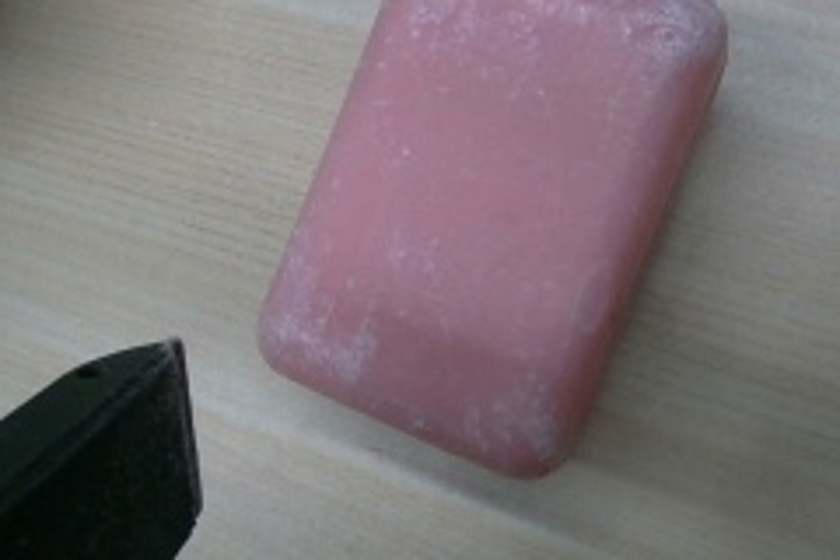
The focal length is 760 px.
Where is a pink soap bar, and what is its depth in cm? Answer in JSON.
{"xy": [498, 197], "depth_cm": 11.1}
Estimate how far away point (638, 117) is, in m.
0.107
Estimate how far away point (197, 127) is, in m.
0.157
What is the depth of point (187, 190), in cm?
15.7
